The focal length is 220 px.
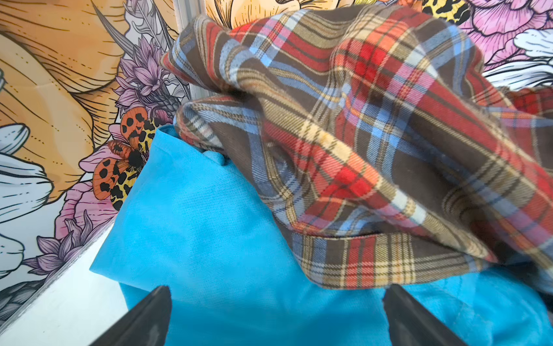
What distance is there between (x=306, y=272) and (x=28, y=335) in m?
0.226

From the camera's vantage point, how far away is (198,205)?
0.156 metres

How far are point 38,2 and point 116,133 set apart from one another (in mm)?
137

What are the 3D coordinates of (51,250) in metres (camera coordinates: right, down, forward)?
(-0.255, 0.083, 0.252)

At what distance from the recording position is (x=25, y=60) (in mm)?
202

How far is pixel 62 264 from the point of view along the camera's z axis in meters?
0.266

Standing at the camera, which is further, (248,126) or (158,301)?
(248,126)

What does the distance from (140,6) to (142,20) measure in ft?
0.052

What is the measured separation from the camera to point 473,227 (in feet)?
0.460

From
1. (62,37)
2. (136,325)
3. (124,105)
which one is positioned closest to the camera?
(136,325)

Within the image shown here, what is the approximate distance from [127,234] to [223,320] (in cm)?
9.6

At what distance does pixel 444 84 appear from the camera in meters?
0.125

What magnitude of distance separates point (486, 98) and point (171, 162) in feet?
0.873

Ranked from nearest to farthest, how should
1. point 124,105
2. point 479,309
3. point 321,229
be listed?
point 321,229, point 479,309, point 124,105

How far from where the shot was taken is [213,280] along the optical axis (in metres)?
0.155

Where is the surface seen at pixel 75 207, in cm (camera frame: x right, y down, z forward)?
(-24.3, 4.0, 26.7)

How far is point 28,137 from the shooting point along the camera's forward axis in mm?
214

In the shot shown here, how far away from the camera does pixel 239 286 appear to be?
0.155m

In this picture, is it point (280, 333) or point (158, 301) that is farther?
point (280, 333)

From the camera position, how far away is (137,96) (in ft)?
1.070

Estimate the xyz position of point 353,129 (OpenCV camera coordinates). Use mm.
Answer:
(50, -27, 143)

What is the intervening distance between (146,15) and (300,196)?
1.195ft
